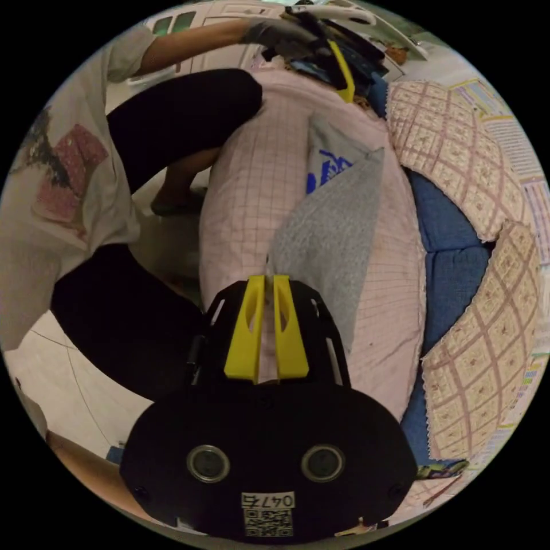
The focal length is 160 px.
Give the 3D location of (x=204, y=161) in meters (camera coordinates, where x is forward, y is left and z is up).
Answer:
(0.451, 0.252, 0.410)

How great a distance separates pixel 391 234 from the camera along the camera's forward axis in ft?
1.526

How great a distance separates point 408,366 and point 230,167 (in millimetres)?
993

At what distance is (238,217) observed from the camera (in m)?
0.309

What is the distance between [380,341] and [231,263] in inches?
19.24

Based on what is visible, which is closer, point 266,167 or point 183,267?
point 266,167

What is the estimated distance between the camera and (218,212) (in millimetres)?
329

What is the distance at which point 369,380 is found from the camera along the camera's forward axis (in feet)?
1.320

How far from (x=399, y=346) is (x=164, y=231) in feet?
4.290

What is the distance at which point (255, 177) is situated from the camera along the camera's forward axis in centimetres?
31.8

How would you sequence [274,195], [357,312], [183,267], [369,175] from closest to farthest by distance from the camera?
[274,195]
[357,312]
[369,175]
[183,267]

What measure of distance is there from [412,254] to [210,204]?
766mm

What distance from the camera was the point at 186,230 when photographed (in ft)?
2.686

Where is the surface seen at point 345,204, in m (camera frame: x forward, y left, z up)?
(0.370, -0.180, 0.188)

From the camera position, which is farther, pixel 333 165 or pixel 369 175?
pixel 369 175

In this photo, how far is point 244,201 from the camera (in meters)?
0.312

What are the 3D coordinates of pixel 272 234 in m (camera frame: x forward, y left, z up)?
(0.317, 0.007, 0.086)

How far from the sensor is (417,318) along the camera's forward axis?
53.5 cm

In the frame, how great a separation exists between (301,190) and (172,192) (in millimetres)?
688

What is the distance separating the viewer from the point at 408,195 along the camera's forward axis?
0.580 meters

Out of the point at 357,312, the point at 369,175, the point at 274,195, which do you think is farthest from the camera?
the point at 369,175

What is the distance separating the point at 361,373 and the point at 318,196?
49.9 cm
